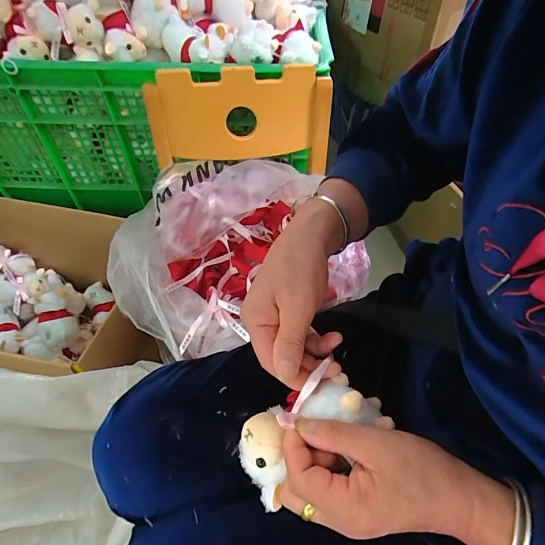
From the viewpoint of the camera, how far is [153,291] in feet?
1.88

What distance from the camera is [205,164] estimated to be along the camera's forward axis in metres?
0.59

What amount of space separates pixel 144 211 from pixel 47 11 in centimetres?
30.7

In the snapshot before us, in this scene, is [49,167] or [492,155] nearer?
[492,155]

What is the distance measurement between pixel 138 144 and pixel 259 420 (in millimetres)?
586

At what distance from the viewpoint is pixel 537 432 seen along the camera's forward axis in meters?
0.23

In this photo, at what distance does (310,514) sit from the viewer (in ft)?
0.82

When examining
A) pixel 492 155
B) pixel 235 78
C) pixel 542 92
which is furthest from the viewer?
pixel 235 78

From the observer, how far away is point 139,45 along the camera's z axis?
607 millimetres

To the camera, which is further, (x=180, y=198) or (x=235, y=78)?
(x=180, y=198)

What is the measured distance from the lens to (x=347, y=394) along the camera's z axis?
28.4 centimetres

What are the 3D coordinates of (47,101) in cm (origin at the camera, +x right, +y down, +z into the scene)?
(-37.0, -28.0, 62.2)

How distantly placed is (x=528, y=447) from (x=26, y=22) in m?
0.81

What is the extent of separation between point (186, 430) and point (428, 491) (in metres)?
0.18

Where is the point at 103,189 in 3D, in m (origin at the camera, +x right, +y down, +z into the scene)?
(-0.345, -0.170, 0.765)

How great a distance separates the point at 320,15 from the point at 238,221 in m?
0.48

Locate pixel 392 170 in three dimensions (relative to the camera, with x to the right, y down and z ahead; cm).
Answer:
(11.5, -9.7, 34.8)

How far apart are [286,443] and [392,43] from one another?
2.846 feet

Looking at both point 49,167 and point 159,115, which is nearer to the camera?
point 159,115

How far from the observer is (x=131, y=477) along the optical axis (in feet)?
0.89

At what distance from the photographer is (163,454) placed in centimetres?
27.8

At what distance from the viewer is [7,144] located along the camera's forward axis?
691mm

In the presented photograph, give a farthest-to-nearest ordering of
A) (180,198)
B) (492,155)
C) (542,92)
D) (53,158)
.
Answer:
1. (53,158)
2. (180,198)
3. (492,155)
4. (542,92)
